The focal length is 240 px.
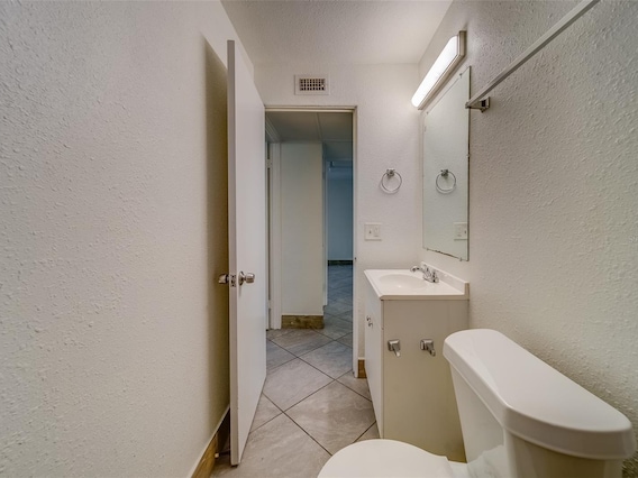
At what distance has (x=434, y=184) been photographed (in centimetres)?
157

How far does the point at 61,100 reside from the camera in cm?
47

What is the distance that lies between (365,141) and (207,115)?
110 centimetres

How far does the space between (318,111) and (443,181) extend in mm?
1040

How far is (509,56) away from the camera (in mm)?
941

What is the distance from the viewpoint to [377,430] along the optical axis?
1.35m

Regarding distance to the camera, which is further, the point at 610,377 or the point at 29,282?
the point at 610,377

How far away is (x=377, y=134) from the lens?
1780mm

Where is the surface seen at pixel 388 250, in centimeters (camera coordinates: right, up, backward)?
(50, -9, -182)

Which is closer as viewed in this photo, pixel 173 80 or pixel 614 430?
pixel 614 430

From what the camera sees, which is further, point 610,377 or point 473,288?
point 473,288

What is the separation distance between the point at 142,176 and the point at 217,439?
1266 mm

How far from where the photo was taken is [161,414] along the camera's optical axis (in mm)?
781

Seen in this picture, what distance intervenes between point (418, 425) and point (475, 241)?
890mm

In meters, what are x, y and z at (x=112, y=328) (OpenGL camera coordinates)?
(-0.53, -0.23, -0.60)

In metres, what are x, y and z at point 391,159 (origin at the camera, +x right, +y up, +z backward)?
(0.51, 0.57, -1.78)

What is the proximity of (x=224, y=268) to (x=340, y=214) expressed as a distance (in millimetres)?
5291

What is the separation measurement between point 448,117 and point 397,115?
1.55 feet

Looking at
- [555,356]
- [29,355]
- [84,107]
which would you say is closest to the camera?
[29,355]

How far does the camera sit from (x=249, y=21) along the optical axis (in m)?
1.39

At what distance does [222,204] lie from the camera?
4.23 ft

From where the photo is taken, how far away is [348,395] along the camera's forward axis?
1612mm

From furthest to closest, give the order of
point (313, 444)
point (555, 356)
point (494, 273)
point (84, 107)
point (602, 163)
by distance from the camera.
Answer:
1. point (313, 444)
2. point (494, 273)
3. point (555, 356)
4. point (602, 163)
5. point (84, 107)
